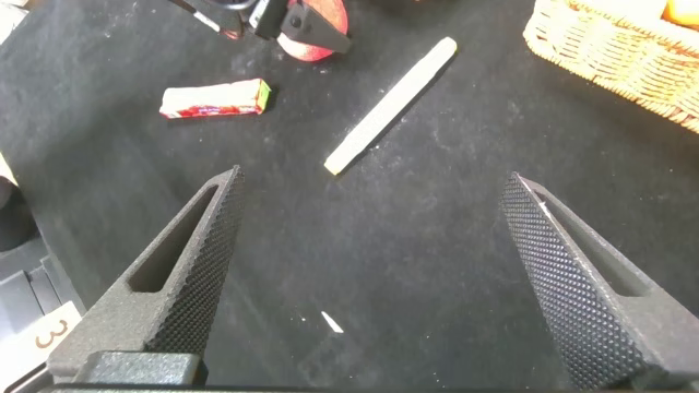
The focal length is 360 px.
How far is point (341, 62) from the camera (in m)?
0.346
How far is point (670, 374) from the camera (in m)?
0.065
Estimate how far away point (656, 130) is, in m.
0.245
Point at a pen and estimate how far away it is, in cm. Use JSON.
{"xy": [390, 106], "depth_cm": 31.1}
